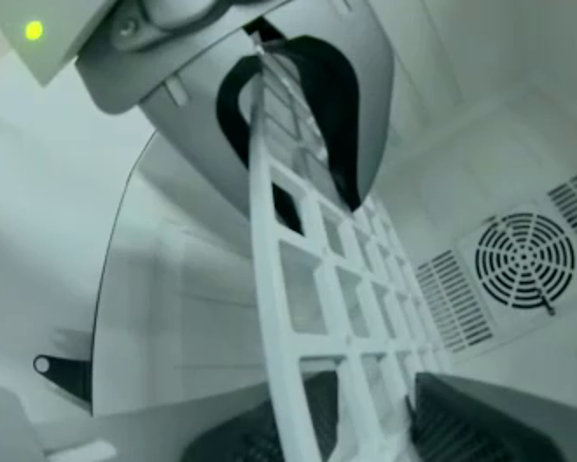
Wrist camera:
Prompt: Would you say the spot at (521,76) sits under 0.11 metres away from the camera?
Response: no

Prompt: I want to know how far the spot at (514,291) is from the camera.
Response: About 0.145 metres from the camera.

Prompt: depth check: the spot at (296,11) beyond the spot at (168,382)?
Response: no

